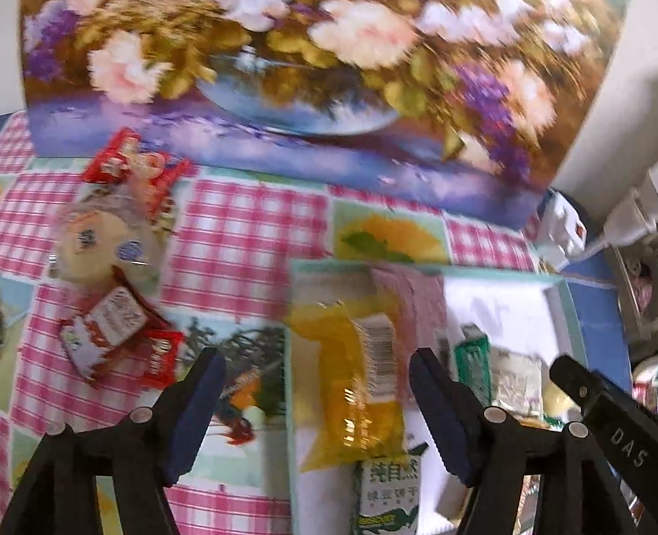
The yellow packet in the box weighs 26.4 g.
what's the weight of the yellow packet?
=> The yellow packet weighs 26.4 g.
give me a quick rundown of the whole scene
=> A table with a pink checked, patterned cloth holds a few wrapped snacks on the left and an open white box with more packets on the right. A large floral painting stands behind them. Black gripper fingers show along the bottom of the view.
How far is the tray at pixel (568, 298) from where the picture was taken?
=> 10.5 inches
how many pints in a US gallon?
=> There are 8 pints in a US gallon.
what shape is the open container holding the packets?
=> It's rectangular.
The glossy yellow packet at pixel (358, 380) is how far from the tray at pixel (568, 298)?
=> 10.6 inches
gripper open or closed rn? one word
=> Open
